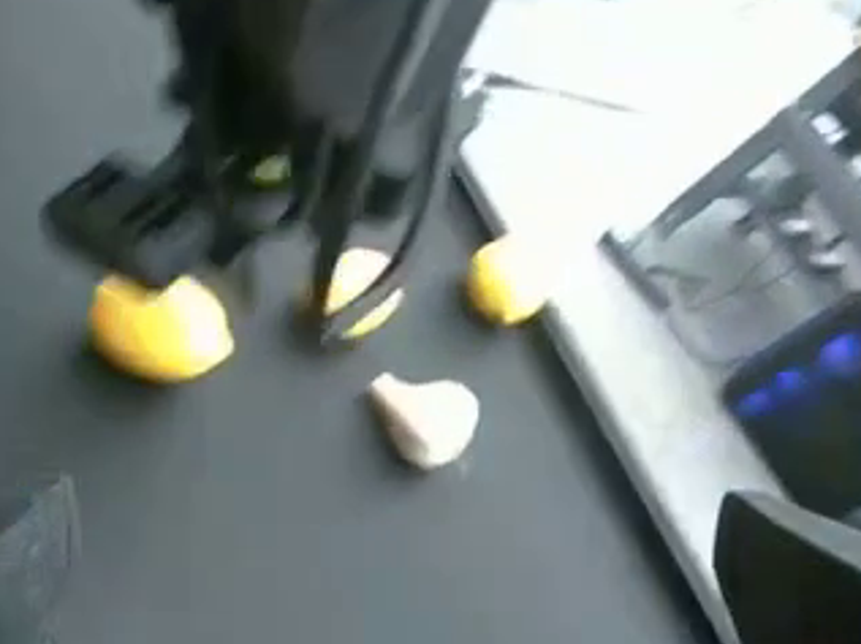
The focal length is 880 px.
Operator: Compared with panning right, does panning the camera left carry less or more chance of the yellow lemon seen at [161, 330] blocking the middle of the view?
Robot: more
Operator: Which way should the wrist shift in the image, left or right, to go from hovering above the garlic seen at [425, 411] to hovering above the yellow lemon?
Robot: left
